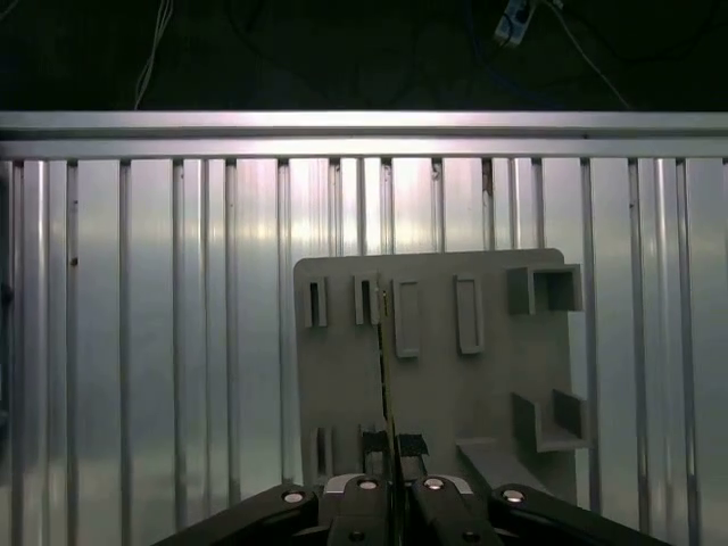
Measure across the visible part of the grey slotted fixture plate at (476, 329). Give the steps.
Physical size ≈ 20.4 cm
Edges: (299, 384), (569, 373)
Size in the image = √((569 − 299)² + (384 − 373)²) = 270 px
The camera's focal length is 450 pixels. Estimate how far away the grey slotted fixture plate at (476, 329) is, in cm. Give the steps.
Depth = focal length × physical size / size in the image = 450 × 20.4 / 270 = 34.0 cm
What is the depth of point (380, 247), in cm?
34.6
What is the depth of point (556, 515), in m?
0.098
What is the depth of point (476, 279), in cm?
32.9
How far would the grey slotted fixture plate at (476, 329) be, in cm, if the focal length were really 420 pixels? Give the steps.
Depth = focal length × physical size / size in the image = 420 × 20.4 / 270 = 31.7 cm
